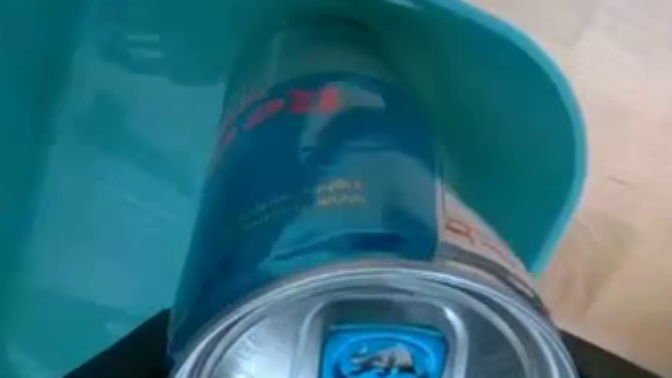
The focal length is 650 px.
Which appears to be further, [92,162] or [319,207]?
[92,162]

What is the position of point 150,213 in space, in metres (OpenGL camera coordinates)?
(-0.065, -0.009, -0.222)

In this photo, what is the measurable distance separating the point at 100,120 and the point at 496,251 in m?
0.161

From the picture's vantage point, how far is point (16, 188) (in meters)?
0.197

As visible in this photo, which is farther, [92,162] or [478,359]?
[92,162]

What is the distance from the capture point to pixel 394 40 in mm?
181

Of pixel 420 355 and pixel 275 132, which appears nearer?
pixel 420 355

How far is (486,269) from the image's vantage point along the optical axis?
74 millimetres

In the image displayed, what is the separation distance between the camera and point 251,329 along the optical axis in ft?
0.236

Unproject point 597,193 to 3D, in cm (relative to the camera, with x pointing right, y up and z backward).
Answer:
(9.8, -0.2, -25.0)

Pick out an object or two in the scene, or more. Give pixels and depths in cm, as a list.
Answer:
- blue-and-silver soda can [327, 197]: 8.1 cm
- light teal tray [48, 98]: 19.6 cm

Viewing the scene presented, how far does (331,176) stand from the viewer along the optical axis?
86 millimetres

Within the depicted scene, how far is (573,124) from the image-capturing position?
144 mm

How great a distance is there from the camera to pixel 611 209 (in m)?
0.254

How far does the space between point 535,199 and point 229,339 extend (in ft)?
0.365

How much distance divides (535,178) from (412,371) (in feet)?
0.328

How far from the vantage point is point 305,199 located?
0.082m

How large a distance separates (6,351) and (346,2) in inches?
7.01
